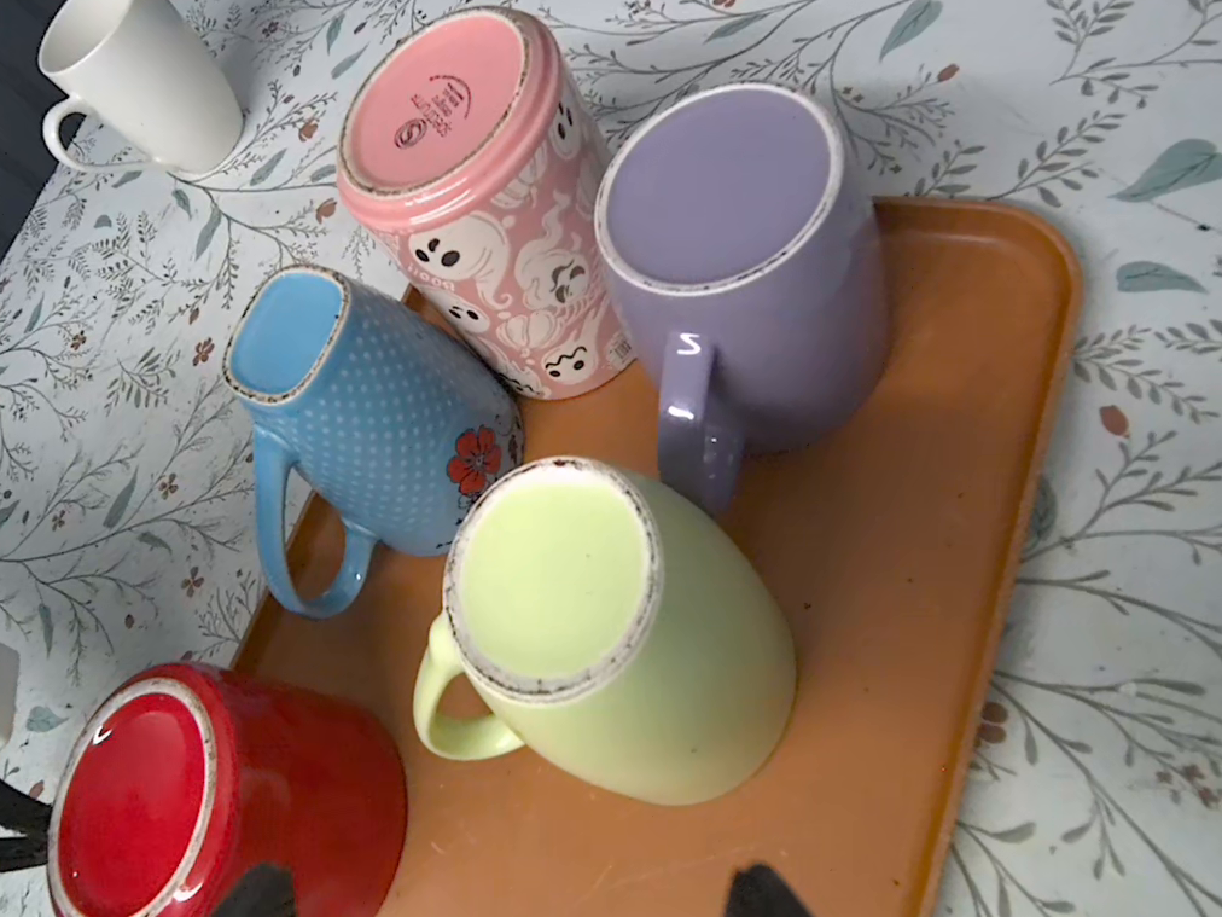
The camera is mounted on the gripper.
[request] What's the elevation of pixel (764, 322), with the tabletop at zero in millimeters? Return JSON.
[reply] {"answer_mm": 74}
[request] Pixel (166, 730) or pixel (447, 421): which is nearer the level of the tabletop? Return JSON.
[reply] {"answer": "pixel (447, 421)"}
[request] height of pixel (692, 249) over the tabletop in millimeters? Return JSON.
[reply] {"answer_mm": 88}
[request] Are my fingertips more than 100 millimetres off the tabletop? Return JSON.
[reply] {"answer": true}
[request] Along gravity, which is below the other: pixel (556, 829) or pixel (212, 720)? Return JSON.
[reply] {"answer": "pixel (556, 829)"}
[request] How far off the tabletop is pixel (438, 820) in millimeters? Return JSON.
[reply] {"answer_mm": 0}
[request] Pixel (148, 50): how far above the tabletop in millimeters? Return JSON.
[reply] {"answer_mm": 80}
